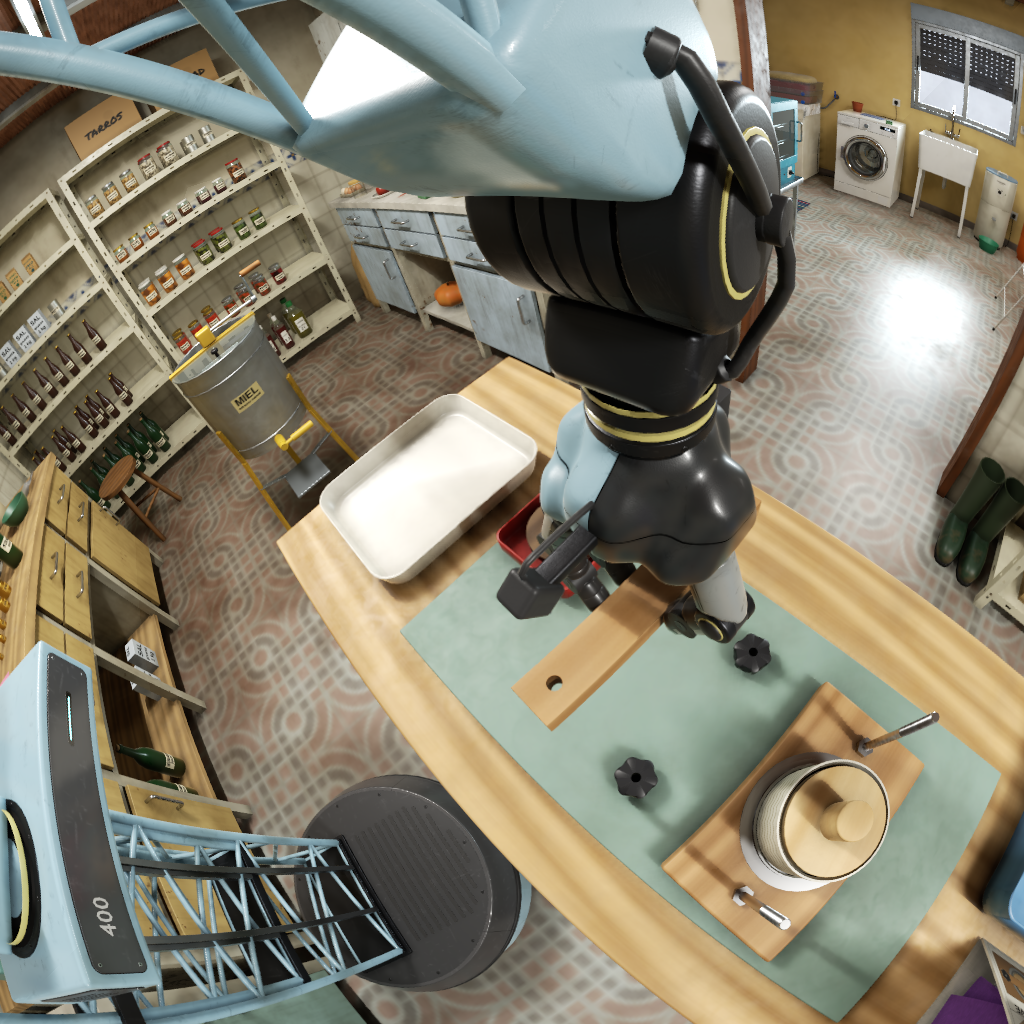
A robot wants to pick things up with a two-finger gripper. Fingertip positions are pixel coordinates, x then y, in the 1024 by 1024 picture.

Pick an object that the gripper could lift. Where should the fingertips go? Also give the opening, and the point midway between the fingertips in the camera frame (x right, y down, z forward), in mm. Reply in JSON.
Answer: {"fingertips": [[727, 642], [772, 673]], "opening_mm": 67, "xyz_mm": [275, 169, 492]}

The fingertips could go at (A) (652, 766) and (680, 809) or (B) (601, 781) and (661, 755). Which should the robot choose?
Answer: B

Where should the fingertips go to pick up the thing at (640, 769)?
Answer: [[604, 774], [665, 782]]

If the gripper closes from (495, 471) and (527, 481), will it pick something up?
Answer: No

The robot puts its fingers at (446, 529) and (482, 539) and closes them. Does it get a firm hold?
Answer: Yes

